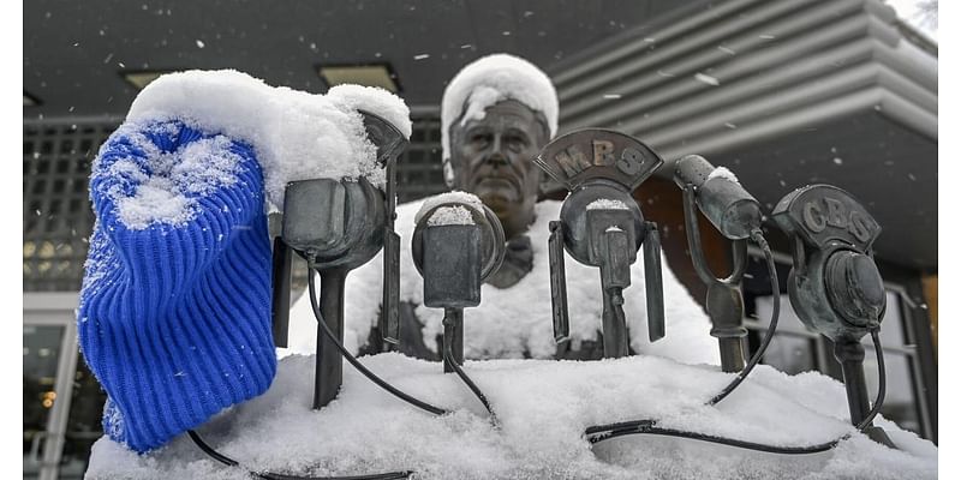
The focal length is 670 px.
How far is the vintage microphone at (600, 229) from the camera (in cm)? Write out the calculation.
Edges: (599, 128), (603, 357)
Actual size across the view ~ 24.3 cm
Size in the image = sqrt((603 - 599)**2 + (357 - 128)**2) = 229 px
Depth = focal length * actual size / size in the image = 670 * 24.3 / 229 = 71.1 cm
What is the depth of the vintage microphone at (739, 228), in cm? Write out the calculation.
Edges: (696, 154), (748, 367)
Actual size across the view ~ 23.7 cm
Size in the image = sqrt((748 - 696)**2 + (367 - 154)**2) = 219 px
Depth = focal length * actual size / size in the image = 670 * 23.7 / 219 = 72.5 cm
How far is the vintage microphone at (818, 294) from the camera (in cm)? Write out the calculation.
Edges: (586, 435), (889, 437)
Actual size across the view ~ 31.1 cm
Size in the image = sqrt((889 - 586)**2 + (437 - 435)**2) = 303 px
Depth = focal length * actual size / size in the image = 670 * 31.1 / 303 = 68.8 cm
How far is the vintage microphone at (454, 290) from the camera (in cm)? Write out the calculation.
Edges: (444, 193), (494, 422)
Actual size across the view ~ 22.3 cm
Size in the image = sqrt((494 - 444)**2 + (422 - 193)**2) = 234 px
Depth = focal length * actual size / size in the image = 670 * 22.3 / 234 = 63.9 cm
